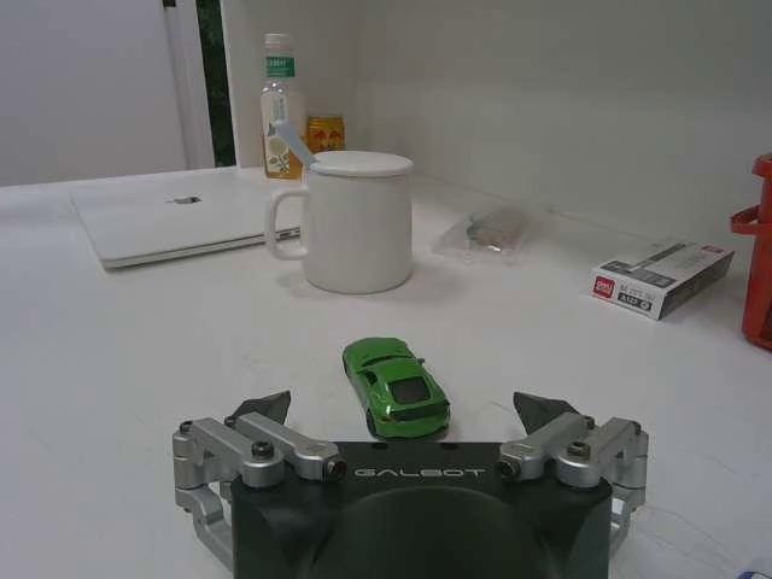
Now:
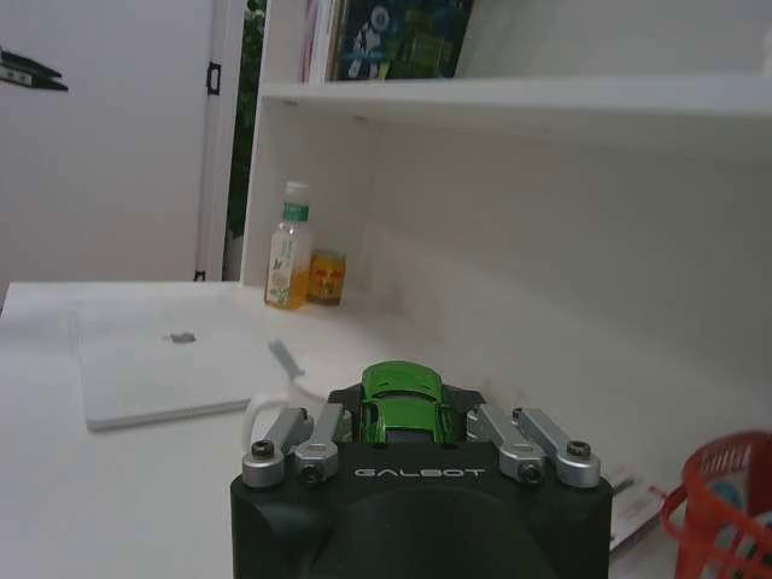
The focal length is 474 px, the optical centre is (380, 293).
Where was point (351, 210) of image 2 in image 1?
[340, 67]
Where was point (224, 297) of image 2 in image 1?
[223, 176]
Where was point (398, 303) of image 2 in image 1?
[405, 158]
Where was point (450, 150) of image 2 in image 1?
out of view
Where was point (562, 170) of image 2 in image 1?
out of view
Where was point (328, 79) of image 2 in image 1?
out of view
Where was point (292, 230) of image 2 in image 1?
[281, 89]
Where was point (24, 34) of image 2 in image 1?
out of view
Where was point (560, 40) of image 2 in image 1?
out of view
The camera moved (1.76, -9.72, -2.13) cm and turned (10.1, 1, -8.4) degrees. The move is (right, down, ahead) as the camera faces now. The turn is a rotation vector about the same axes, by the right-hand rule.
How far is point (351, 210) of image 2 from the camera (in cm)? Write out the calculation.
Same point in image 1: (340, 67)
Lens distortion: small
Without the rotation = (340, 67) rotated by (-10.1, -1, 8.4) degrees = (360, 158)
Parallax in y = 158 - 210 = -52 px
Pixels from centre = 158 - 293 = -135 px
Depth = (focal length * move down - pixels from centre * move ahead) / parallax = (474 * (-9.72) - (-135) * (-2.13)) / (-52) = (-4607.28 - 287.55) / (-52) = -4894.83 / (-52) = 94.1 cm
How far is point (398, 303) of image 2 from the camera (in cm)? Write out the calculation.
Same point in image 1: (405, 158)
Lens distortion: small
Without the rotation = (405, 158) rotated by (-10.1, -1, 8.4) degrees = (409, 249)
Parallax in y = 249 - 303 = -54 px
Pixels from centre = 249 - 293 = -44 px
Depth = (focal length * move down - pixels from centre * move ahead) / parallax = (474 * (-9.72) - (-44) * (-2.13)) / (-54) = (-4607.28 - 93.72) / (-54) = -4701 / (-54) = 87.1 cm
